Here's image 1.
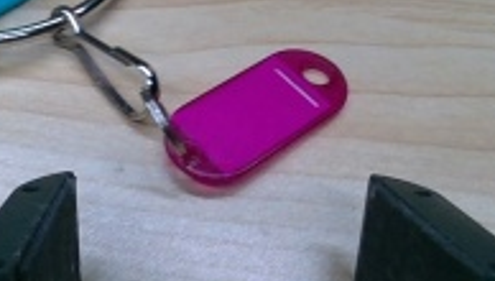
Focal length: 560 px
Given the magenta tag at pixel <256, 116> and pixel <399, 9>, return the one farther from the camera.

Pixel <399, 9> is the farther one.

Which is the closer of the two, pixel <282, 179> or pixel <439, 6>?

Pixel <282, 179> is closest.

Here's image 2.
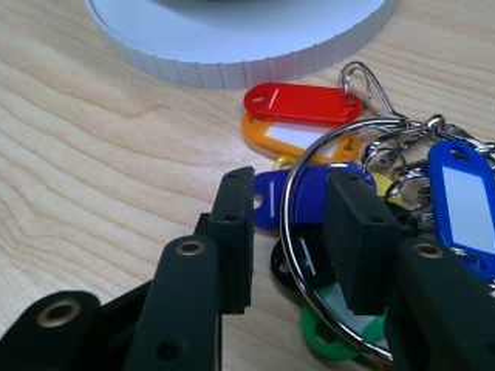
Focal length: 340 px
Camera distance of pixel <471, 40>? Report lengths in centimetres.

Its depth is about 14.6 cm.

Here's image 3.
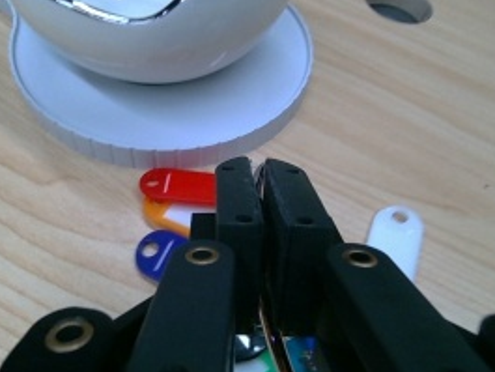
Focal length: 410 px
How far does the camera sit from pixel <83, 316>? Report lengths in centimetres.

I'd say 6.0 cm.

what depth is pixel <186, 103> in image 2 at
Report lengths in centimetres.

Estimated at 15.1 cm.

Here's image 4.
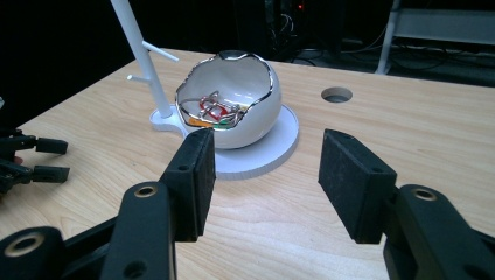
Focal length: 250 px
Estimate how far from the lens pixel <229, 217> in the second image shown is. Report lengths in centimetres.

Around 7.4 cm.

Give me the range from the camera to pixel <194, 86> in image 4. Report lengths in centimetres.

Pixel <194, 86> in image 4 sits about 35.8 cm away.

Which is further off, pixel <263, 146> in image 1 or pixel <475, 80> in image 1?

I'd go with pixel <475, 80> in image 1.

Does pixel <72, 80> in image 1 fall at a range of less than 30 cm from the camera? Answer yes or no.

Yes

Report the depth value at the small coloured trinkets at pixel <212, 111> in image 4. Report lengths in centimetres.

Its depth is about 37.1 cm.

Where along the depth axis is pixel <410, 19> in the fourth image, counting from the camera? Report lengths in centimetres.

137.1 cm or so.

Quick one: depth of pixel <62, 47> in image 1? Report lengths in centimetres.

Roughly 13.7 cm from the viewpoint.

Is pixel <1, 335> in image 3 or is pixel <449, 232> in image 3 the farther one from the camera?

The farther one is pixel <449, 232> in image 3.

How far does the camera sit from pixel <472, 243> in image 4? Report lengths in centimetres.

Roughly 5.1 cm from the viewpoint.

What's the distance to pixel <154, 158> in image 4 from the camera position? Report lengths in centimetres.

38.0 cm.

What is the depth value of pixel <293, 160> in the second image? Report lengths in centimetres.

Pixel <293, 160> in the second image sits about 13.0 cm away.

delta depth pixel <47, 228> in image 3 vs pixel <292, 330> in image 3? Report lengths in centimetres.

Estimated 8.8 cm.

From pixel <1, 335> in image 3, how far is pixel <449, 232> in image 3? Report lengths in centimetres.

Close to 19.7 cm.

